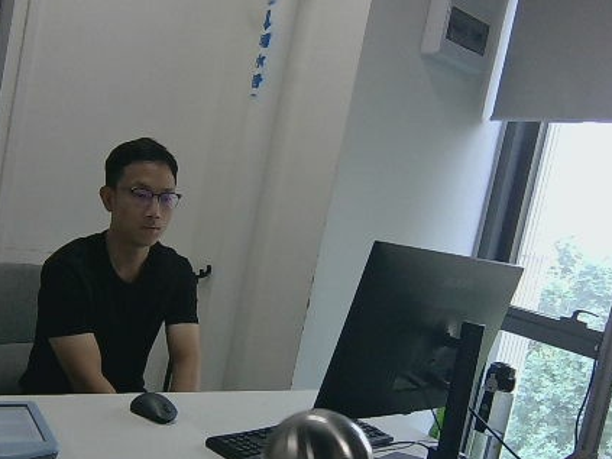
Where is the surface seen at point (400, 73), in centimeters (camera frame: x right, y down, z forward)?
(36.0, -60.0, 266.1)

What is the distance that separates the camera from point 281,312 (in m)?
2.594

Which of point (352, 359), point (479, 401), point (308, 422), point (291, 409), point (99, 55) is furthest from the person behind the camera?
point (99, 55)

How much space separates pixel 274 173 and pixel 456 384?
1648mm

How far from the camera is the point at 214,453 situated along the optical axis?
120.5 centimetres

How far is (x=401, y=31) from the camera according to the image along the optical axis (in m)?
2.637

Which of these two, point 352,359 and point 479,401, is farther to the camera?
point 479,401

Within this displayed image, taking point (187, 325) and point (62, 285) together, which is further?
point (187, 325)

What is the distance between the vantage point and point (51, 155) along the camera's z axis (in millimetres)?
2491

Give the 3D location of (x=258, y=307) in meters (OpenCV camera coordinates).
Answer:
(-0.193, 0.315, 2.694)

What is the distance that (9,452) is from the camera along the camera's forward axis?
3.229ft

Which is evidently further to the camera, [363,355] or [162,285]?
[162,285]

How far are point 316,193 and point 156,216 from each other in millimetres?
937

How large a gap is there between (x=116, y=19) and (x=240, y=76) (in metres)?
0.547

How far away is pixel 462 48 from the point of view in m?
2.829

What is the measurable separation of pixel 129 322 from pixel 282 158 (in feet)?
3.833

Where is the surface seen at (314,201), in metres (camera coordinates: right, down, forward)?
(0.032, -0.103, 2.554)

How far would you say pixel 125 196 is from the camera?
1707 millimetres

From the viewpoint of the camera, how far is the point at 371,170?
2628mm

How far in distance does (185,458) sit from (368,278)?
45.5 cm

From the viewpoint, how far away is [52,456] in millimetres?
1025

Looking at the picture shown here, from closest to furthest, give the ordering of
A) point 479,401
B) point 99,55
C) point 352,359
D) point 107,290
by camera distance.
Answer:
point 352,359
point 479,401
point 107,290
point 99,55

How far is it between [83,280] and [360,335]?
0.868 meters
